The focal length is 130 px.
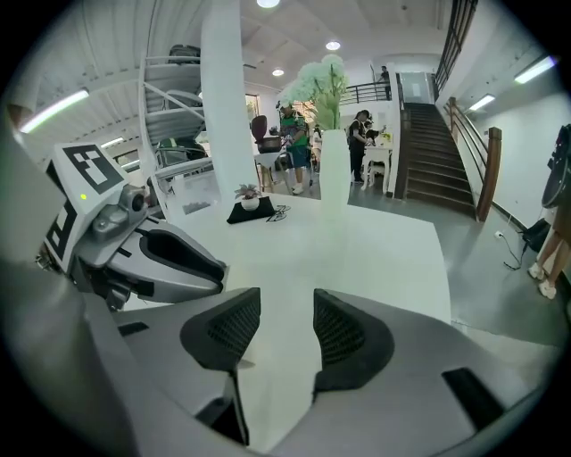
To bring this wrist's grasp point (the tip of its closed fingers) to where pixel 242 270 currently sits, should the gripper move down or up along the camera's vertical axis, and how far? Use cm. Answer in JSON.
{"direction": "down", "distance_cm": 2.4}

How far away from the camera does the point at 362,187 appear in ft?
7.299

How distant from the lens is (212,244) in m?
0.300

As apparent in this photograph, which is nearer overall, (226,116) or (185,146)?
(226,116)

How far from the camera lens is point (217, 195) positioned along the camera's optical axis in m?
1.111

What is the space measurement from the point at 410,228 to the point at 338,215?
0.604 feet

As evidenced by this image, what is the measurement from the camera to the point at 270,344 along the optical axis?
111 mm

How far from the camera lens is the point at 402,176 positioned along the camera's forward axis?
1606mm

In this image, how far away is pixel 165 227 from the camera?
4.81 inches

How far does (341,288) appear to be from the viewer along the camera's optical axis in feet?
0.531

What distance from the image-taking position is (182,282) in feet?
0.292

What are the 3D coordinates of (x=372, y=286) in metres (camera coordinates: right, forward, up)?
(0.114, 0.154, -0.084)

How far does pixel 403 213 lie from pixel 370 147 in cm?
123.8

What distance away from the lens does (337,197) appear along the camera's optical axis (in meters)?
0.305

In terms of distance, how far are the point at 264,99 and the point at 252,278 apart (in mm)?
6559

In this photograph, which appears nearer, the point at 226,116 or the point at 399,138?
the point at 226,116

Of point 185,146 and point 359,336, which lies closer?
point 359,336

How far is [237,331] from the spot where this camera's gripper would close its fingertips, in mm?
46

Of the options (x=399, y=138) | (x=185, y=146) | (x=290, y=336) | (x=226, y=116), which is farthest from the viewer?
(x=399, y=138)

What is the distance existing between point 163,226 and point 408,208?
220.6 centimetres

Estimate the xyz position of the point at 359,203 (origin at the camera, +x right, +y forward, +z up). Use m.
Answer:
(1.019, 1.776, 0.306)

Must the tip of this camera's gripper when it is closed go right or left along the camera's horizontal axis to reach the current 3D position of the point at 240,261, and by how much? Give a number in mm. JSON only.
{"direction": "left", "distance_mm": 79}

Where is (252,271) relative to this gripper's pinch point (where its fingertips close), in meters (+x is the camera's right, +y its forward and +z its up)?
(-0.049, 0.102, -0.024)

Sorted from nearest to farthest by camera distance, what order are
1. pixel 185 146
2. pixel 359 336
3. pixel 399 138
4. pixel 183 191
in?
1. pixel 359 336
2. pixel 185 146
3. pixel 183 191
4. pixel 399 138

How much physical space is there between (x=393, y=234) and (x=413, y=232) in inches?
2.26

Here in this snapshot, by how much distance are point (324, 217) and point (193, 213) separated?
56.3 centimetres

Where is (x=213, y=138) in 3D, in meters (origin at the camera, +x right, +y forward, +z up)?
(-0.494, 0.752, 0.576)
